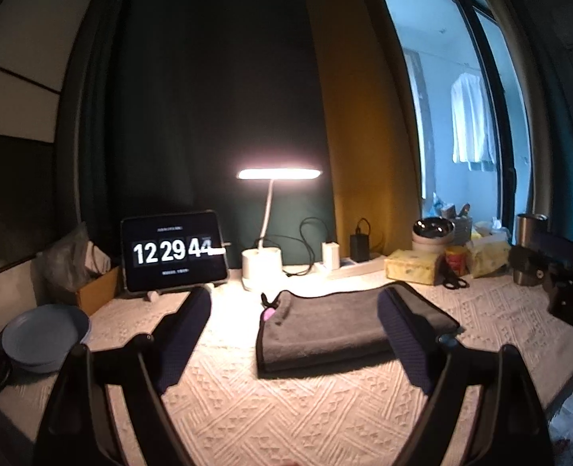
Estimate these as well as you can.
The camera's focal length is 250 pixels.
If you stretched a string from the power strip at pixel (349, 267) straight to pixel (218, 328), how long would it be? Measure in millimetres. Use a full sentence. The vector from the power strip at pixel (349, 267) to pixel (218, 328) has a length of 337 mm.
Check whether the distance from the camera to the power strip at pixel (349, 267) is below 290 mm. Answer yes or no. No.
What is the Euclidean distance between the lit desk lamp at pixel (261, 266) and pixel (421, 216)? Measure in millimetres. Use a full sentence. Measured point to point, the lit desk lamp at pixel (261, 266) and pixel (421, 216) are 480 mm apart.
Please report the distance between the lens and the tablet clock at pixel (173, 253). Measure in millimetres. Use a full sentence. The tablet clock at pixel (173, 253) sits 519 mm from the camera.
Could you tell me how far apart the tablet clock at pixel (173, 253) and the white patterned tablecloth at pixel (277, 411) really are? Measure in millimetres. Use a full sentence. The straight-line distance between the tablet clock at pixel (173, 253) and the white patterned tablecloth at pixel (277, 411) is 424 mm.
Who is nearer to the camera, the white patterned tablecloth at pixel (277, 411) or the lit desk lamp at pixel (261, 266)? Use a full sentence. Depth-wise, of the white patterned tablecloth at pixel (277, 411) and the lit desk lamp at pixel (261, 266), the nearer is the white patterned tablecloth.
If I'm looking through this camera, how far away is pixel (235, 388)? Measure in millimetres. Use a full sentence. By my estimate, pixel (235, 388) is 239 mm from the camera.
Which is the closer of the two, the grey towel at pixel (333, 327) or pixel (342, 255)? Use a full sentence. Out of the grey towel at pixel (333, 327) and pixel (342, 255), closest to the camera is the grey towel at pixel (333, 327).
